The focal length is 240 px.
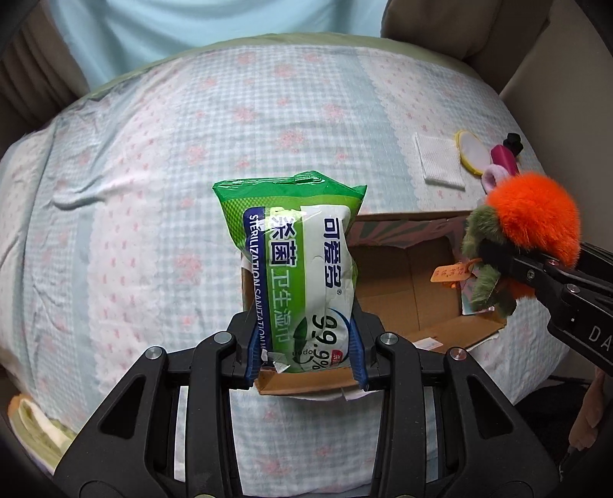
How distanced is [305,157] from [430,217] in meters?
0.22

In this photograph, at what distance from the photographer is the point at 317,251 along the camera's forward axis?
0.292 ft

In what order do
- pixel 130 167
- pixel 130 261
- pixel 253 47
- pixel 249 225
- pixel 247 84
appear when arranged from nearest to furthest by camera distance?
pixel 249 225
pixel 130 261
pixel 130 167
pixel 247 84
pixel 253 47

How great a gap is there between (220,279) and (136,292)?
149 mm

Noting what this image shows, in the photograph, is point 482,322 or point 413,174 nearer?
point 482,322

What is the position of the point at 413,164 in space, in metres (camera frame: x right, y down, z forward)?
(0.194, -0.126, 0.385)

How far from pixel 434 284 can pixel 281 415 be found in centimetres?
29.7

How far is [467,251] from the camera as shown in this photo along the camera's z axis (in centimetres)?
11.1

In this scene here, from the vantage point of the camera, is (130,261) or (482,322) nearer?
(482,322)

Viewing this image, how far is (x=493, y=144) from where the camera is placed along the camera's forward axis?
1.382ft

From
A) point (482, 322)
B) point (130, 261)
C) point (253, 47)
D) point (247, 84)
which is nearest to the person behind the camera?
point (482, 322)

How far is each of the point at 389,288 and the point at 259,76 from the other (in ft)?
1.62

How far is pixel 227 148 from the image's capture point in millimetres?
370

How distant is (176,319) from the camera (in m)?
0.29

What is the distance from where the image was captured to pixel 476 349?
0.29 metres

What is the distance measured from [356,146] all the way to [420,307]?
28.3cm

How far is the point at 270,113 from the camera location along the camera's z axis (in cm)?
39.5

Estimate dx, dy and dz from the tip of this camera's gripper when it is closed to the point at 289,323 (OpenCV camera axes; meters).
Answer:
(-0.006, -0.001, -0.045)

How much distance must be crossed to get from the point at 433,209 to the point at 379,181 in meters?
0.11

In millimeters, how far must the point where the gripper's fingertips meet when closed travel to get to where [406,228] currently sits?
194

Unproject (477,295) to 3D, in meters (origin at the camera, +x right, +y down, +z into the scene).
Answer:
(0.093, 0.034, 0.101)

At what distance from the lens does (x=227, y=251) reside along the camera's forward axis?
1.054 ft

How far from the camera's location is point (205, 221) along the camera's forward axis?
1.088ft

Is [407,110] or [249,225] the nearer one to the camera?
[249,225]

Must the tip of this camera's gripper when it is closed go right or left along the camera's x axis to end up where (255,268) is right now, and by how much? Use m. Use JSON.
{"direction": "left", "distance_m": 0.019}

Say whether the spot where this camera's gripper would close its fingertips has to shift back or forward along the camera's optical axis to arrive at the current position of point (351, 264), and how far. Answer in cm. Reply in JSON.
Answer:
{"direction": "back", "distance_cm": 3.6}

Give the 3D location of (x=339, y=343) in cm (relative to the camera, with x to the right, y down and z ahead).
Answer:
(1.3, 4.5, 8.9)
